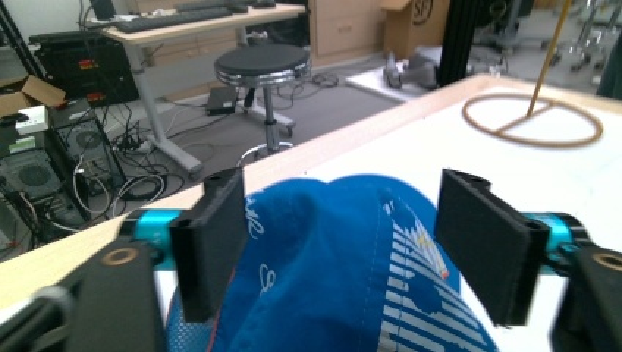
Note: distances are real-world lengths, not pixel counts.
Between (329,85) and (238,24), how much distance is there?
47.41 inches

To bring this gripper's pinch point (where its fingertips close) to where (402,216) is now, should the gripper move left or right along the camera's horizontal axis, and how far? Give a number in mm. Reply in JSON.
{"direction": "right", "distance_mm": 25}

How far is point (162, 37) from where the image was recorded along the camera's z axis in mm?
1081

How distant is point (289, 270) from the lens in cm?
11.4

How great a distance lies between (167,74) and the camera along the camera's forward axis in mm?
1543

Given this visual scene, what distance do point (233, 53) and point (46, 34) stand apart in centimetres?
185.5

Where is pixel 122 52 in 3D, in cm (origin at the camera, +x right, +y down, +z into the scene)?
(-130.3, -85.4, 218.0)

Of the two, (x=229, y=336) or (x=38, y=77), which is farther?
(x=38, y=77)

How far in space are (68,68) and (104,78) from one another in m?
0.208

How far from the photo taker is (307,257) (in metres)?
0.106

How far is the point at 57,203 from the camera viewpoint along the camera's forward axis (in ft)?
3.793

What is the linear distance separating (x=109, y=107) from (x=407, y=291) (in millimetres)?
2657

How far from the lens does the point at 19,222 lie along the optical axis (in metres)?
1.173

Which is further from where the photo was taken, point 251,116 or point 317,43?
point 317,43

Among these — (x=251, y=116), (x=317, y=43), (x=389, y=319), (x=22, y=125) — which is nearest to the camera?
(x=389, y=319)

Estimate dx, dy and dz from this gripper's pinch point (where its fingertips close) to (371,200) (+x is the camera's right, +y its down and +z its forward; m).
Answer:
(0.013, 0.002, 0.006)

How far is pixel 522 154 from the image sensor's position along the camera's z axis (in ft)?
1.165

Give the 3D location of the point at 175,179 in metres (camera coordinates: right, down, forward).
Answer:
(-0.618, 0.018, 1.445)

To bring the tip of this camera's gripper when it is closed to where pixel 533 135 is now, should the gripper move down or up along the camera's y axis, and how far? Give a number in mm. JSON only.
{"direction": "up", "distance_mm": 57}

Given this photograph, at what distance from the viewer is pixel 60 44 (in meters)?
2.037

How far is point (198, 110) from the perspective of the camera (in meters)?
2.133

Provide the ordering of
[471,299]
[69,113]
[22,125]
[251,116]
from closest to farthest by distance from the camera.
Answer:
[471,299] → [22,125] → [69,113] → [251,116]

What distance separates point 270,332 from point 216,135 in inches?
71.23

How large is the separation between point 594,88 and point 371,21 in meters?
1.740

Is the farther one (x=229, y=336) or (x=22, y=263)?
(x=22, y=263)

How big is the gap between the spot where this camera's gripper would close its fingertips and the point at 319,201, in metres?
0.008

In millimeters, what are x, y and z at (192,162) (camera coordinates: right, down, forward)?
(-542, -63, 1457)
